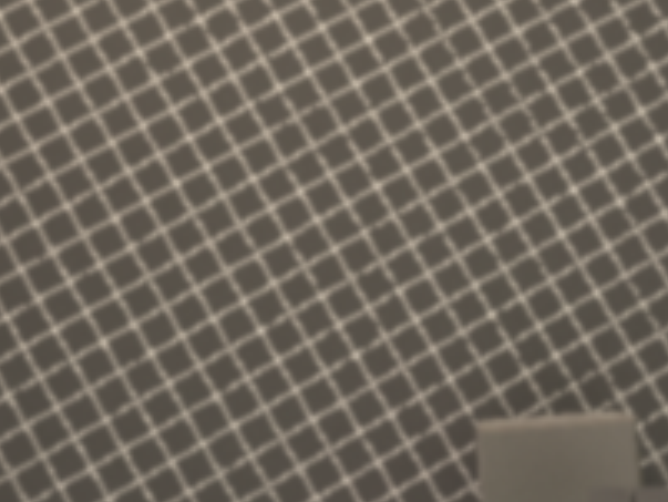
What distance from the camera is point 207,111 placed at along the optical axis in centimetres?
33.0

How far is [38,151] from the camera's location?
0.339 metres

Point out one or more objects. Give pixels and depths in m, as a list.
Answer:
- block (546, 500): 0.224 m

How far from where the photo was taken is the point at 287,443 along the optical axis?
305 mm

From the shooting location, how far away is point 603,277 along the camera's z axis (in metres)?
0.292
